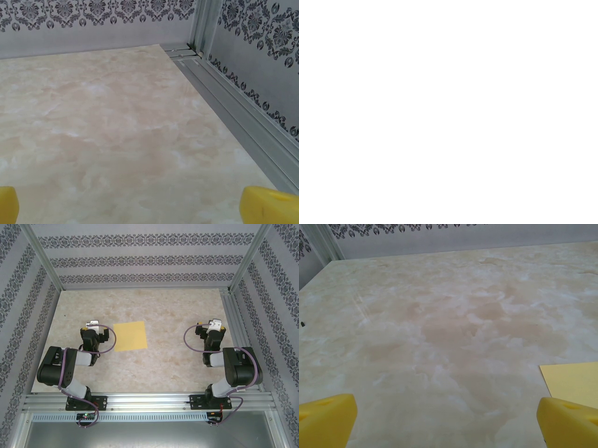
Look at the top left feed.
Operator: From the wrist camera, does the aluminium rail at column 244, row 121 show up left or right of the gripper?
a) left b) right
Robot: b
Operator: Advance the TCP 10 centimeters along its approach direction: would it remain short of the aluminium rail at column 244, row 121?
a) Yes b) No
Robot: a
